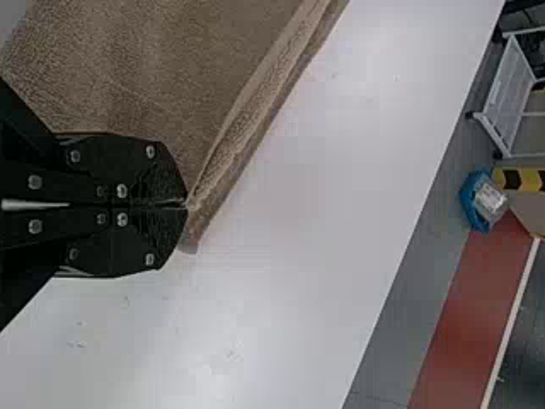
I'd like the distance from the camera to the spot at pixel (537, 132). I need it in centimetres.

Around 191.7 centimetres.

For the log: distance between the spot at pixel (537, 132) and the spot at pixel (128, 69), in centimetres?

They're about 231.9 centimetres apart.

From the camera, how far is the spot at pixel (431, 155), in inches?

16.6 inches or so.

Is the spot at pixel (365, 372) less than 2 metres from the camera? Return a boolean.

True

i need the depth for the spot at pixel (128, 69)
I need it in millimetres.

I'd say 242 millimetres.

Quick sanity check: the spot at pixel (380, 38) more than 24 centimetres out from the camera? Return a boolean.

True

